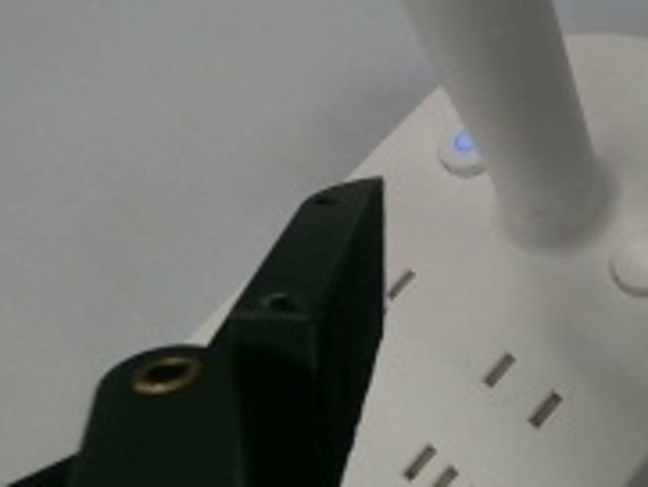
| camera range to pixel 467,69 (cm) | 11.9 |
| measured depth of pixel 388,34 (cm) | 25.6 |
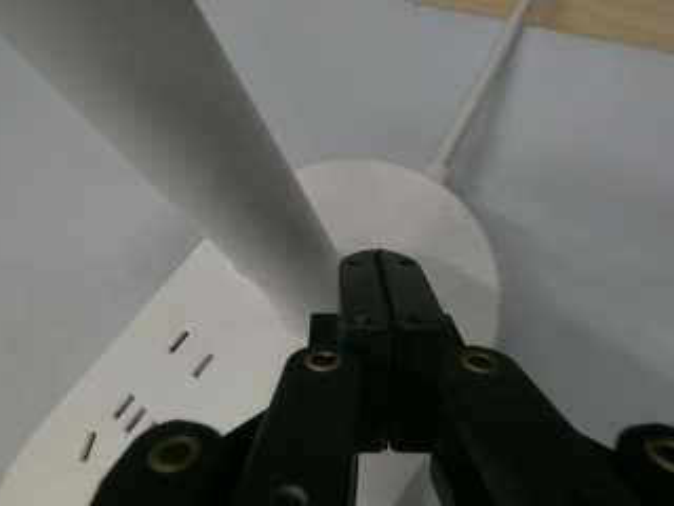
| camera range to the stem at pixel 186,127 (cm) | 6.5 |
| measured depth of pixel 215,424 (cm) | 12.4 |
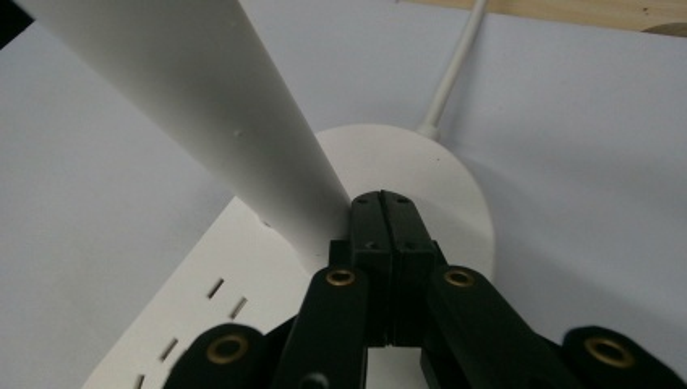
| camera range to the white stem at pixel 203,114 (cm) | 5.4 |
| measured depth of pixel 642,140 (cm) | 13.6 |
